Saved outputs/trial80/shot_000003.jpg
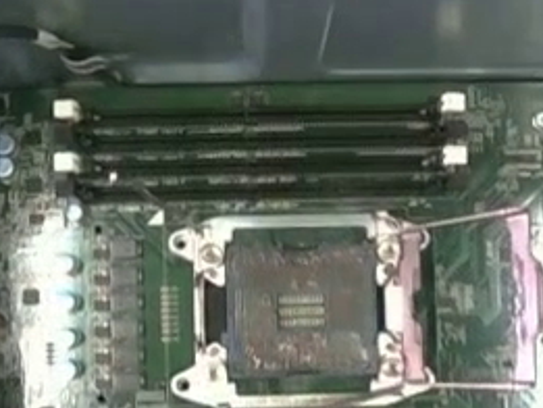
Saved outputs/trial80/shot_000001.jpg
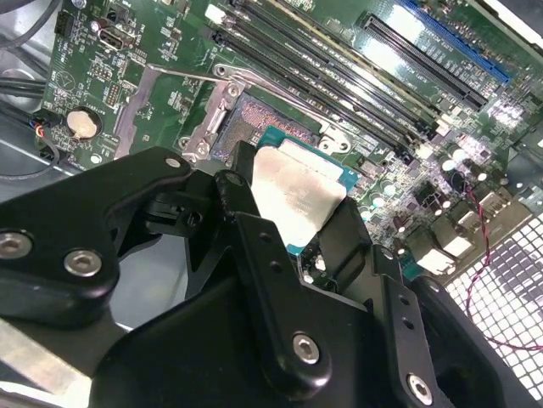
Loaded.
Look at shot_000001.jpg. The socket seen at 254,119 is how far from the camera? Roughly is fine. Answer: approx. 22 centimeters
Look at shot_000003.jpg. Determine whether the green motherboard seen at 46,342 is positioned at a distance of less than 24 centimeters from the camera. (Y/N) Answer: N
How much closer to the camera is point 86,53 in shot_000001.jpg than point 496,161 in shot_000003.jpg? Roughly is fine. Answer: 13 centimeters
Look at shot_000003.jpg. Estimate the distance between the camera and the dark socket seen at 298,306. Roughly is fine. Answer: approx. 32 centimeters
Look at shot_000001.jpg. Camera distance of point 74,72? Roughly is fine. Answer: approx. 22 centimeters
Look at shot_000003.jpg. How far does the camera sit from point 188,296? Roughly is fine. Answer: approx. 33 centimeters
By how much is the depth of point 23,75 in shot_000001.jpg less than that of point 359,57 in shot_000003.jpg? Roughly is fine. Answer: 9 centimeters
